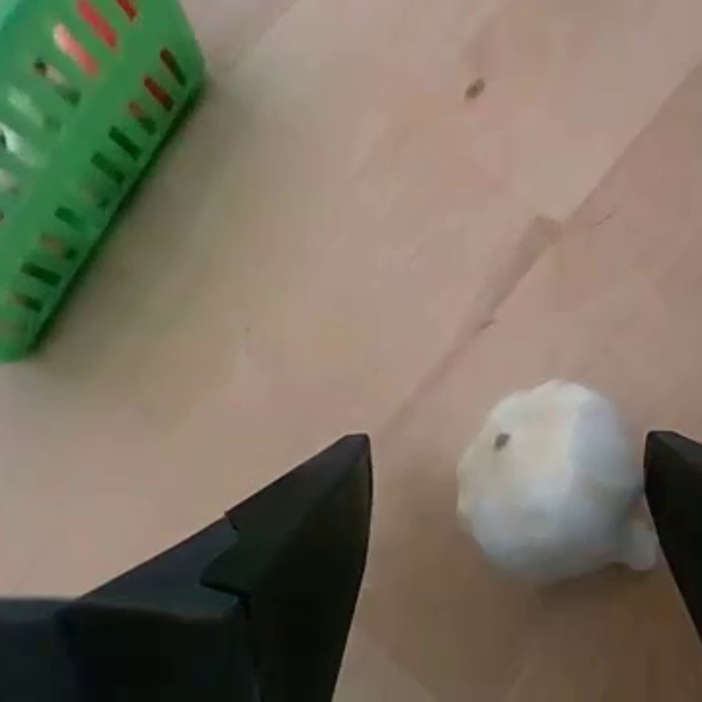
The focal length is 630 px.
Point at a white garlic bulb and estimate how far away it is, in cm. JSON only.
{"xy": [552, 478], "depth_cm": 9.9}
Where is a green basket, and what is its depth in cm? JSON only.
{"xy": [2, 186], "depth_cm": 12.2}
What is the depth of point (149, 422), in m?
0.144
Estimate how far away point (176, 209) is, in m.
0.154
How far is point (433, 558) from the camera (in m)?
0.130
